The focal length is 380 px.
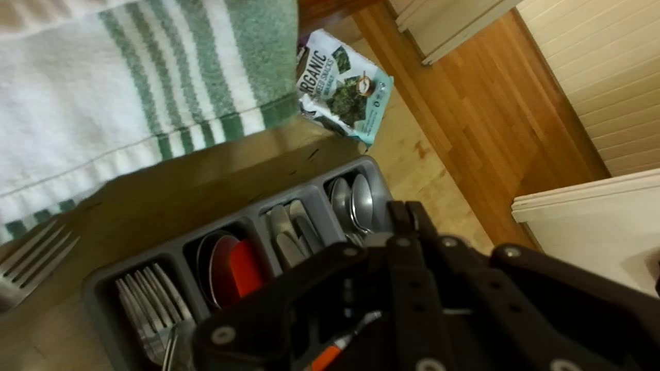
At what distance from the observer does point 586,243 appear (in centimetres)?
168.2

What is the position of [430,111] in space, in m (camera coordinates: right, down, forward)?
(0.434, -0.338, 1.678)

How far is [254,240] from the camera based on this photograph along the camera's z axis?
0.301 metres

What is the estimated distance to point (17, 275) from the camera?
25.0cm

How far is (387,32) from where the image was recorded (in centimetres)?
165.4

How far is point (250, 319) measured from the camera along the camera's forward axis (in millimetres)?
90

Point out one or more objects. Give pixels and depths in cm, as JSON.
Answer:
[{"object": "packet", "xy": [346, 87], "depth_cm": 37.7}]

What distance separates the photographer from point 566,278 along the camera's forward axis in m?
0.107

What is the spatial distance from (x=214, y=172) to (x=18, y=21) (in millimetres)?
204

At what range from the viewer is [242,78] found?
0.204 metres

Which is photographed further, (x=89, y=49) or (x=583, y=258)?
(x=583, y=258)

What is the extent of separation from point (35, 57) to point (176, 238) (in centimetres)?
16.2

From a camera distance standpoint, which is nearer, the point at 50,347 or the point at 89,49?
the point at 89,49

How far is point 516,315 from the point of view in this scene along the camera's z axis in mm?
86

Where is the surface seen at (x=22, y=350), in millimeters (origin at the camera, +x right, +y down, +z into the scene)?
(-205, 108, 250)

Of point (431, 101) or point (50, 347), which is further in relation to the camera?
point (431, 101)

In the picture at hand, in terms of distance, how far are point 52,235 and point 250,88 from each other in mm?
183

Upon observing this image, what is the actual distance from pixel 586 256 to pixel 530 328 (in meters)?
1.992
